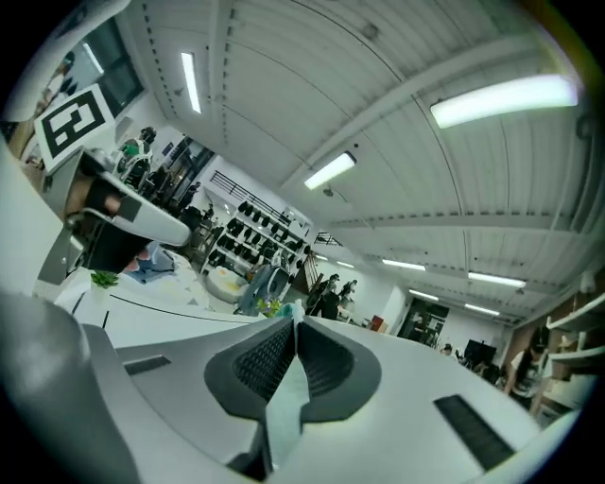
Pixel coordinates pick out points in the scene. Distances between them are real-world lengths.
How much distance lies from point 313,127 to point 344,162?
73.9 cm

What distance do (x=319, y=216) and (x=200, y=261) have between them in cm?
346.9

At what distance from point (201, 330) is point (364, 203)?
3.120 m

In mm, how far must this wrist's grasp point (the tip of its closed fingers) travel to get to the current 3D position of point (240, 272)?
3506

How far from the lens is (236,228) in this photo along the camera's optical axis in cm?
295.3

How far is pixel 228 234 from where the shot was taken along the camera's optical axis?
2.907 meters

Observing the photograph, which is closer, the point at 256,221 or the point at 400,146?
the point at 400,146

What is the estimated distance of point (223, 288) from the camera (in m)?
2.321

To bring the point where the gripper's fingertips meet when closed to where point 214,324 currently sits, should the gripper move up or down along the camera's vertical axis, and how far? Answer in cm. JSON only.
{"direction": "down", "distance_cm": 22.3}

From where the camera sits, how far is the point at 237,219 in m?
2.931

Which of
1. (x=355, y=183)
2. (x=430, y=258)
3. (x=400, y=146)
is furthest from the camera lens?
(x=430, y=258)

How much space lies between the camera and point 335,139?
1.530 m

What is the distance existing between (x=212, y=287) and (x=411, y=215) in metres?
3.841

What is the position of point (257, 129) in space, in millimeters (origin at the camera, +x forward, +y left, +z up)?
(2143, 743, 2153)

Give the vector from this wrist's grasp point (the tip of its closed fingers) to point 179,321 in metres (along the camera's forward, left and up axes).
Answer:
(0.219, 0.349, -0.172)

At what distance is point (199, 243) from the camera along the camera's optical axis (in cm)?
289.9

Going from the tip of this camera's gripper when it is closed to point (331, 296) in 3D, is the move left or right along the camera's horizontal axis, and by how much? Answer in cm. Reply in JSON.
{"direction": "right", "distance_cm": 48.4}

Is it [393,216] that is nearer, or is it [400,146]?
[400,146]

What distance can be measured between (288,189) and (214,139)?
245.5 centimetres

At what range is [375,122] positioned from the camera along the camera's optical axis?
1.196 m

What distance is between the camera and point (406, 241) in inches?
114.01

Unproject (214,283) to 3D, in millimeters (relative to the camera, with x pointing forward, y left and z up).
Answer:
(2305, 1496, -650)

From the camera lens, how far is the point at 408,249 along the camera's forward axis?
308.8cm

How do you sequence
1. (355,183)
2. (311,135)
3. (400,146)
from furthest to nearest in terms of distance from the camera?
(355,183), (311,135), (400,146)

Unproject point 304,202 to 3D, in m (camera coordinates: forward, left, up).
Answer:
(4.157, -0.195, 1.304)

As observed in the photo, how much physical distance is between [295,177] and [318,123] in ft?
4.105

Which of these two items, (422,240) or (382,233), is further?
(382,233)
